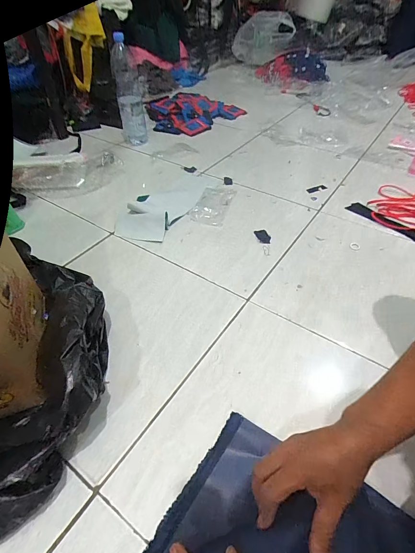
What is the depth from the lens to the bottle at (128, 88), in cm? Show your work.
Opposite edges: (117, 31), (139, 145)
Physical size across the line of sight ≈ 39.7 cm
Apparent size = √((139 - 117)² + (145 - 31)²) = 116 px
Focal length ≈ 310 px
Depth = focal length · physical size / apparent size = 310 · 39.7 / 116 = 106.1 cm
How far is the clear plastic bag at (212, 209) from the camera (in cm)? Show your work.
Opposite edges: (225, 186), (208, 225)
Physical size across the line of sight ≈ 12.0 cm
Apparent size = √((225 - 208)² + (225 - 186)²) = 43 px
Depth = focal length · physical size / apparent size = 310 · 12.0 / 43 = 86.5 cm
